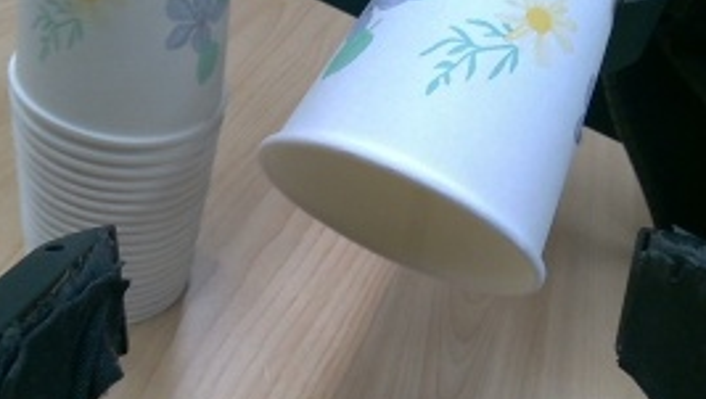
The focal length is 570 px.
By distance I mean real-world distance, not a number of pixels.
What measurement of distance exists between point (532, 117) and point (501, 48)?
0.049 feet

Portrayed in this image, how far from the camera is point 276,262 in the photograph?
0.29 metres

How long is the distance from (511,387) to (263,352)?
0.13 m

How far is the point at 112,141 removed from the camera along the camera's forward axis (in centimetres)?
17.2

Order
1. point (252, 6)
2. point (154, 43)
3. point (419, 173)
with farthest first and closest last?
point (252, 6), point (154, 43), point (419, 173)

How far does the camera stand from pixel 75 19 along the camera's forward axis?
0.501 feet

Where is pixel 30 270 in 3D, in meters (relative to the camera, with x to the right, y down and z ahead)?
(-0.040, 0.009, 0.067)

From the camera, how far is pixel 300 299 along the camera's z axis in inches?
11.02

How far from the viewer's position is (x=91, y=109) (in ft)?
0.55

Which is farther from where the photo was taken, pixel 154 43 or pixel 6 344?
pixel 154 43

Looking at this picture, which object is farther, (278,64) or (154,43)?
(278,64)

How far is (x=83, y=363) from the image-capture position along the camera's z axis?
69 mm

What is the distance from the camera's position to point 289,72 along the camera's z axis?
1.434 ft

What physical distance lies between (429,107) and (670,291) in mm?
51

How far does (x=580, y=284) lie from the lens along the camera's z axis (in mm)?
364

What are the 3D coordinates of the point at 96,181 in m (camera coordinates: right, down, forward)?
(-0.084, -0.006, 0.182)

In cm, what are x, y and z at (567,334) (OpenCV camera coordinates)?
(12.0, 7.7, 32.6)

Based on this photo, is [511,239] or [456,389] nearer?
[511,239]

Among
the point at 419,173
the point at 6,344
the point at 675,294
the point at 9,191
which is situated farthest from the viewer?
the point at 9,191

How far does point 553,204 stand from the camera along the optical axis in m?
0.12

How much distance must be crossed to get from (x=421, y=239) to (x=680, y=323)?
0.06m

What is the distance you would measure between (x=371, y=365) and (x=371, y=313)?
0.03 m

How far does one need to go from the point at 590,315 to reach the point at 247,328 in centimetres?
20.9
